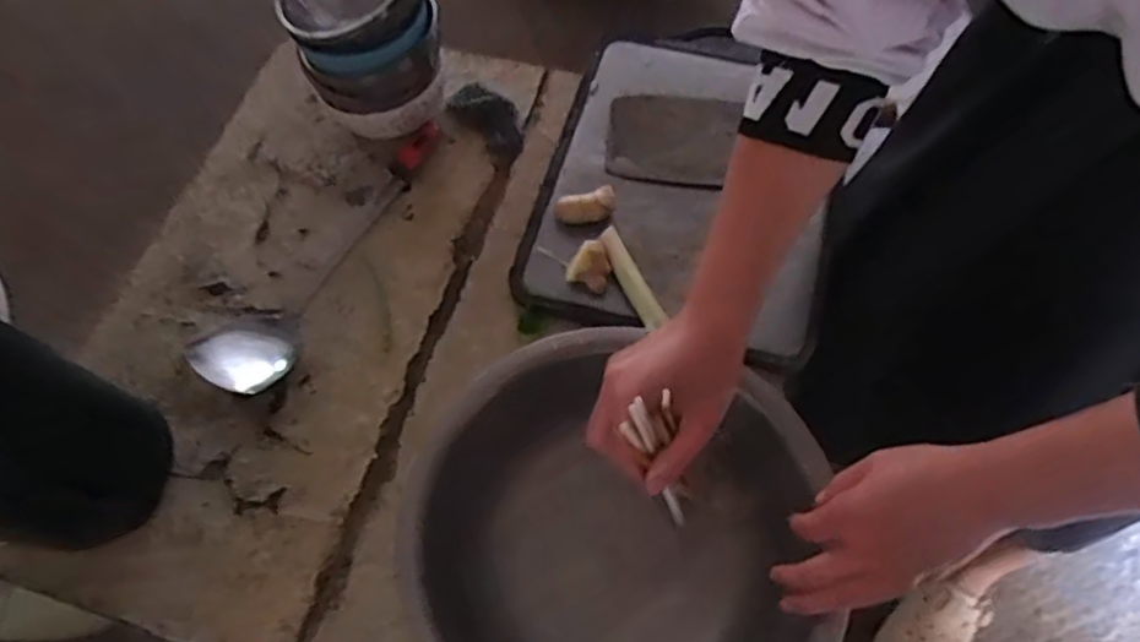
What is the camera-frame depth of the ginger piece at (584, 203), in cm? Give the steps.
Edges: (554, 215), (615, 200)
Physical size across the view ≈ 6.4 cm
Size in pixels = √((615 - 554)² + (215 - 200)²) = 63 px
Focal length ≈ 730 px
Distance from the camera = focal length × physical size / size in pixels = 730 × 6.4 / 63 = 74.2 cm
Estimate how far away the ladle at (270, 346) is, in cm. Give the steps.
Edges: (189, 364), (440, 131)
Physical size across the view ≈ 35.3 cm
Size in pixels = √((440 - 189)² + (364 - 131)²) = 342 px
Distance from the camera = focal length × physical size / size in pixels = 730 × 35.3 / 342 = 75.3 cm
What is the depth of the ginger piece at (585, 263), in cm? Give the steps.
Edges: (598, 239), (598, 295)
Physical size across the view ≈ 5.5 cm
Size in pixels = 295 - 239 = 56 px
Distance from the camera = focal length × physical size / size in pixels = 730 × 5.5 / 56 = 71.7 cm
